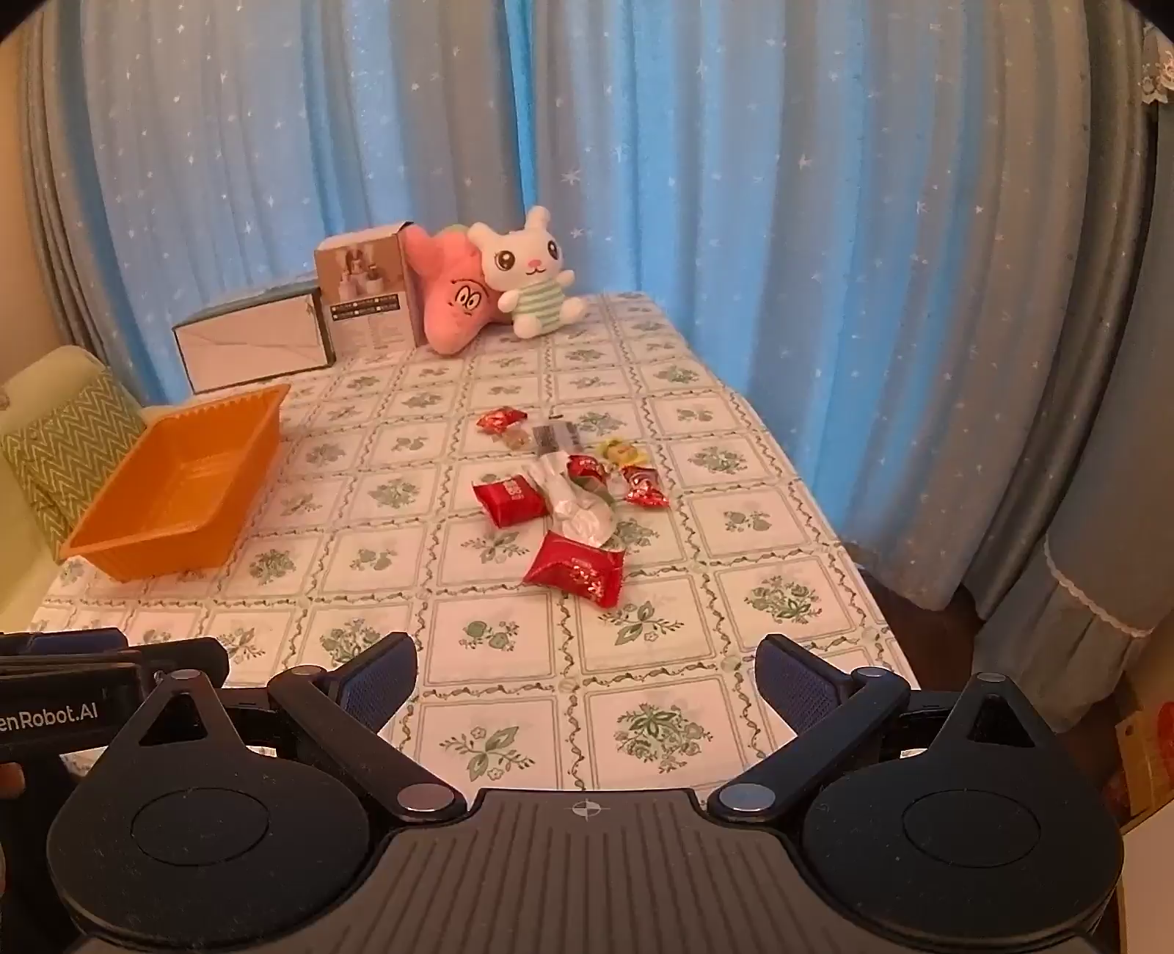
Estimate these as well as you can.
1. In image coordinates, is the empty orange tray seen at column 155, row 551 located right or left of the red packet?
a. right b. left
b.
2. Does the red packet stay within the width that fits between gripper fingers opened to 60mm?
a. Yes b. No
a.
